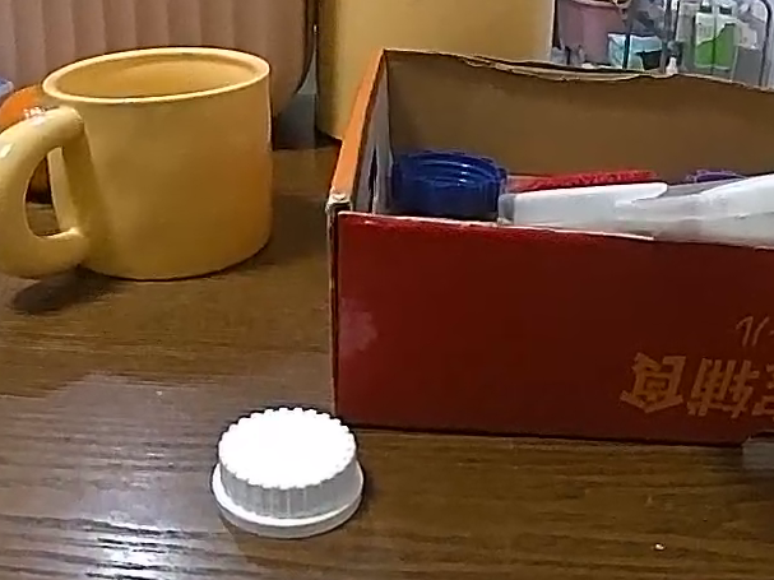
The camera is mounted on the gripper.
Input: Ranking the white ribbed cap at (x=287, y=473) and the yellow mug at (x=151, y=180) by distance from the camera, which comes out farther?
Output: the yellow mug
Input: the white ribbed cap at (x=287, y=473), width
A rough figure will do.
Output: 0.04 m
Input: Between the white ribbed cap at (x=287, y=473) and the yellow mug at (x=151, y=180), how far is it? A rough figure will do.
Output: 0.16 m
